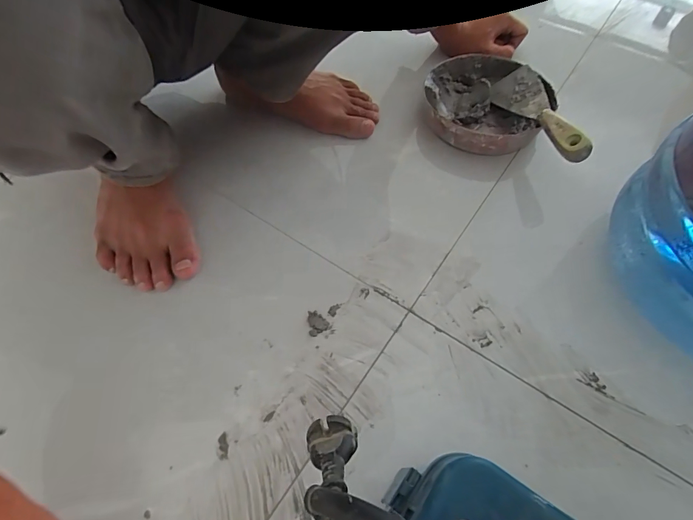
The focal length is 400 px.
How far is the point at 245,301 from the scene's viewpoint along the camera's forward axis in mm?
427

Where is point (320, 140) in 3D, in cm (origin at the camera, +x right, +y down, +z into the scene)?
(-3.4, -16.2, 54.2)

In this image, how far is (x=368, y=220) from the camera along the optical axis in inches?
18.90

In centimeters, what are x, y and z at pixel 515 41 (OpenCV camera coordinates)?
(26.7, -34.4, 61.8)

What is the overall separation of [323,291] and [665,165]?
1.131ft

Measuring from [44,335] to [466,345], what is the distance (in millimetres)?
436

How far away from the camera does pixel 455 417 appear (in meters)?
0.359

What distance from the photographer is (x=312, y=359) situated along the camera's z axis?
39.5 cm

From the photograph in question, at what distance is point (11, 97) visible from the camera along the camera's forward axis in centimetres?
14.3

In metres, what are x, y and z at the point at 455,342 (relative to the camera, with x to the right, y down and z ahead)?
(0.111, 0.083, 0.400)

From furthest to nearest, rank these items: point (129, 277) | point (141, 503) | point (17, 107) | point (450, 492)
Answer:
point (129, 277) → point (141, 503) → point (450, 492) → point (17, 107)

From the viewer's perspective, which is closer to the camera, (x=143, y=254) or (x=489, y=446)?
(x=489, y=446)

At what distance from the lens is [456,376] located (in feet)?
1.252

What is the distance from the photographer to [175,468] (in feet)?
1.150

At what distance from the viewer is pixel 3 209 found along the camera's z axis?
1.609 ft

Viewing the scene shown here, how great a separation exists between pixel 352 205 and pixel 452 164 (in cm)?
15.5

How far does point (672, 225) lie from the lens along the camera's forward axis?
33.1 cm

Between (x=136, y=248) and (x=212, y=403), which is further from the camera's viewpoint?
(x=136, y=248)

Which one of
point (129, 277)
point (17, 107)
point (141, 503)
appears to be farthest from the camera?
point (129, 277)

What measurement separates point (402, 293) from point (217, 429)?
22.2 centimetres

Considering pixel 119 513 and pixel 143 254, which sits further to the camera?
pixel 143 254

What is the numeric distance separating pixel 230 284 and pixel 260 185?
13.5 centimetres

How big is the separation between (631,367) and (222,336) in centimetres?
44.6
